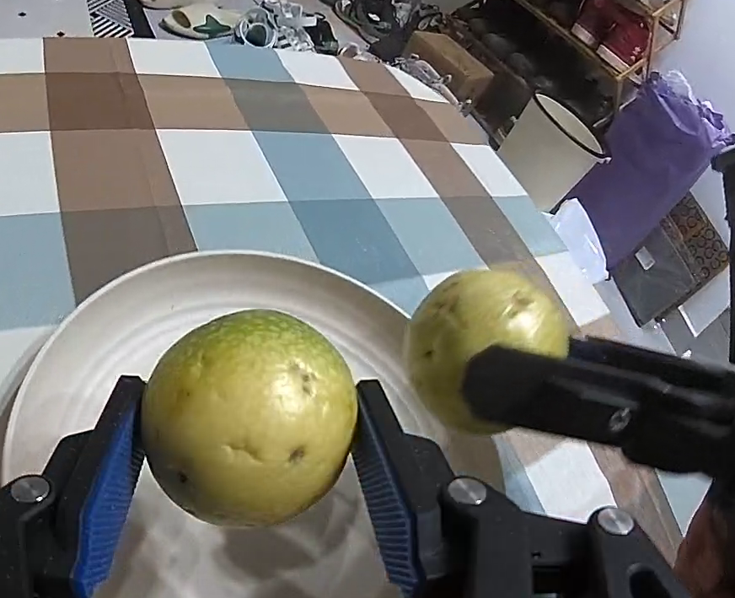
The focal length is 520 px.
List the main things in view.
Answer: Two yellow-green fruits, plate, grippers, checked cloth, bin, purple bag, shoes
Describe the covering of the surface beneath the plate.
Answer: A checked cloth in brown, blue and white
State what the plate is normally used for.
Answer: A plate is normally used for holding or serving food.
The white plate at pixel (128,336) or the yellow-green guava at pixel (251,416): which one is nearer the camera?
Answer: the yellow-green guava
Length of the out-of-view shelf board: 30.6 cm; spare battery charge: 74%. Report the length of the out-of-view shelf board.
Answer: The out-of-view shelf board is 30.6 cm long.
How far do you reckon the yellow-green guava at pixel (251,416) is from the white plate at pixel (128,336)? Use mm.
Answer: 115 mm
